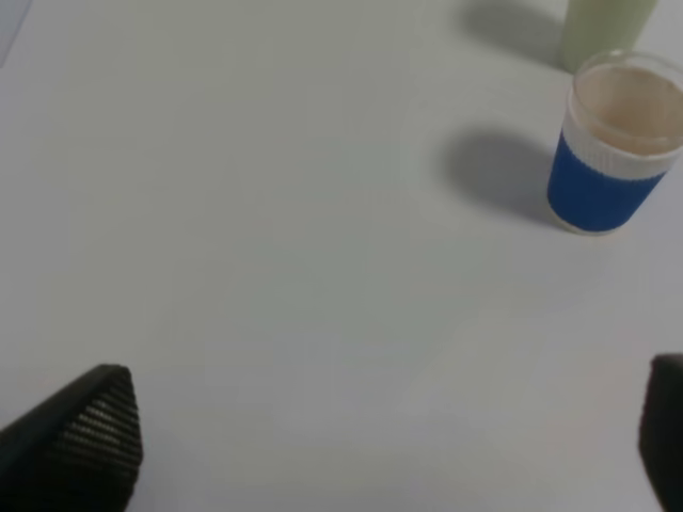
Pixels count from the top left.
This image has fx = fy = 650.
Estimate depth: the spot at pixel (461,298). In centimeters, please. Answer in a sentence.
The distance between the lens and the spot at pixel (461,298) is 38.8 centimeters.
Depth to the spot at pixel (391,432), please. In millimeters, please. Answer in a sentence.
Looking through the camera, the spot at pixel (391,432) is about 344 millimeters away.
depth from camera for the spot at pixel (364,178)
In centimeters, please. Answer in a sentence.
The camera is separated from the spot at pixel (364,178) by 43.9 centimeters.
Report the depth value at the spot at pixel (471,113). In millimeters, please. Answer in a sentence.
The spot at pixel (471,113) lies at roughly 473 millimeters from the camera.
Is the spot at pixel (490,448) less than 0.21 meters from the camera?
no
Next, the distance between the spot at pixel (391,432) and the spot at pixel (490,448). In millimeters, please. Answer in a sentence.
The real-world distance between the spot at pixel (391,432) and the spot at pixel (490,448) is approximately 52 millimeters.
